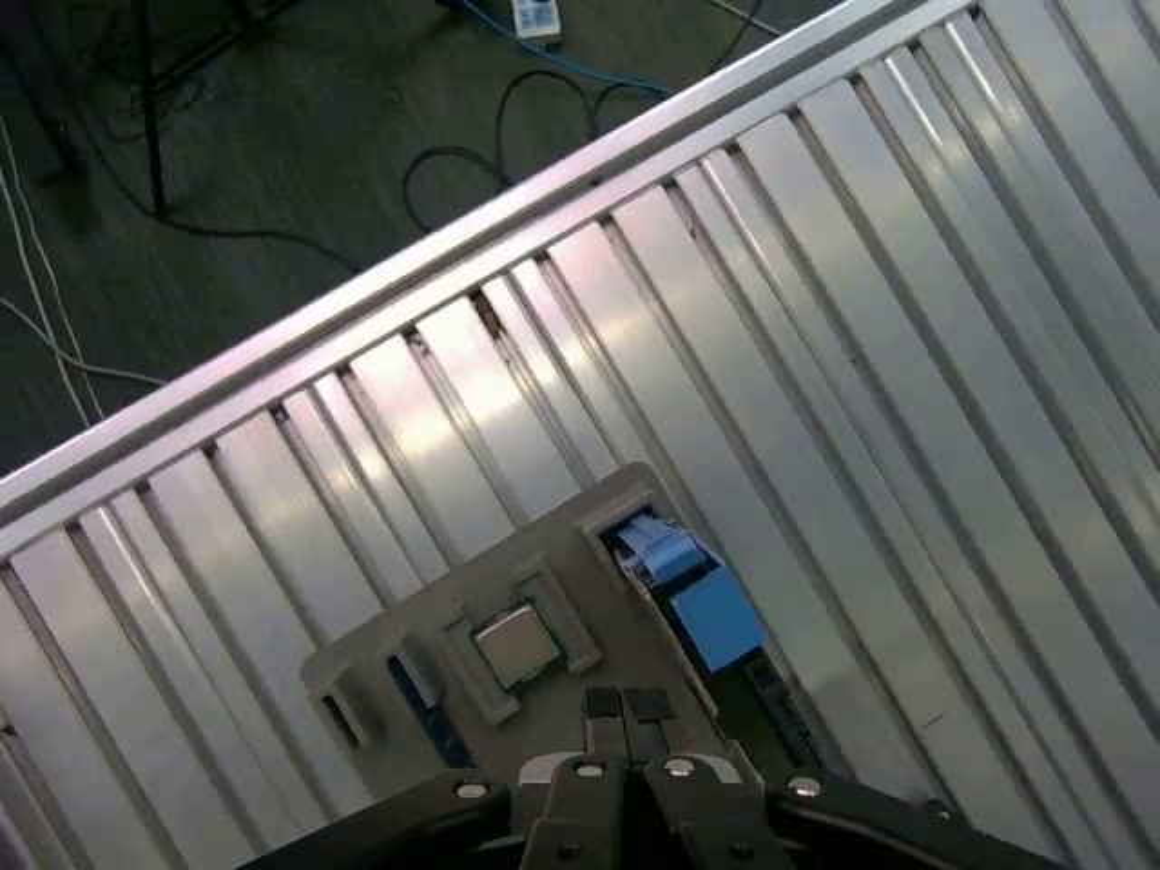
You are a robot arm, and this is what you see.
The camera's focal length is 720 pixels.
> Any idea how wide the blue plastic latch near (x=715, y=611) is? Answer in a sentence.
I'd estimate 0.8 in.
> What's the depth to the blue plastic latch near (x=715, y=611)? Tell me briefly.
Estimated at 8.6 in.
